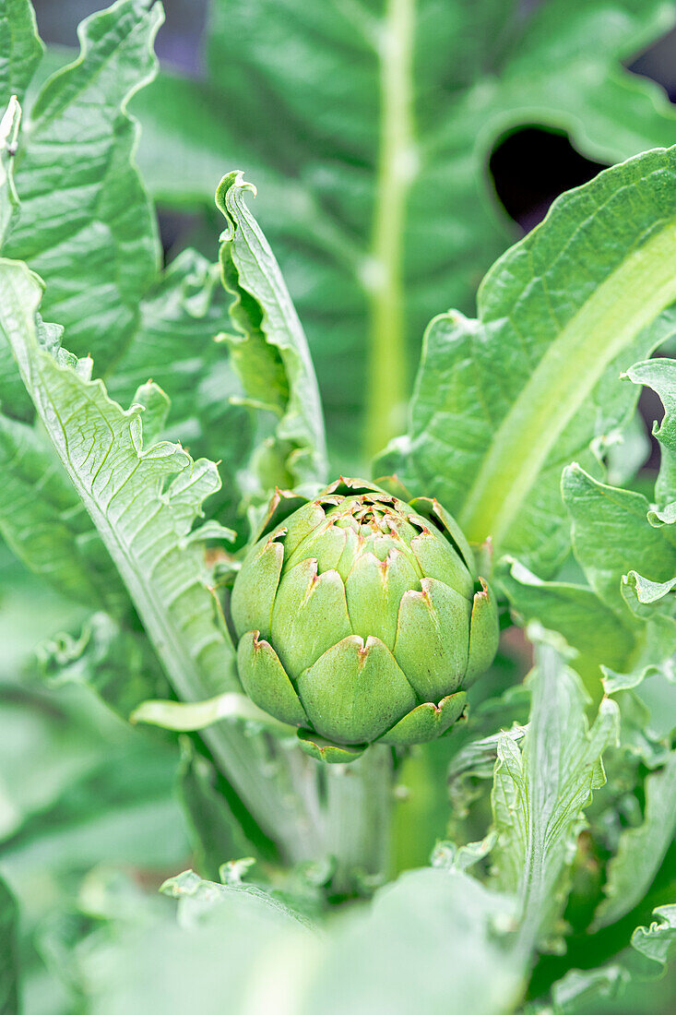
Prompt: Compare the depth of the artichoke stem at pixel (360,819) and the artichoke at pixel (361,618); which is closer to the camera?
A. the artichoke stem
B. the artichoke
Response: B

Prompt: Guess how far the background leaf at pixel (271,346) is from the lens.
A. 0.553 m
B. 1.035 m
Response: A

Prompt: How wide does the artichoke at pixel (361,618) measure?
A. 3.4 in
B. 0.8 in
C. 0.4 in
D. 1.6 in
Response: A

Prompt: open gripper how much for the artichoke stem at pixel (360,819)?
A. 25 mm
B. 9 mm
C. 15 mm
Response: A

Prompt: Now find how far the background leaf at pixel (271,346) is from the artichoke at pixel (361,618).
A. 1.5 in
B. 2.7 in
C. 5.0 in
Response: C

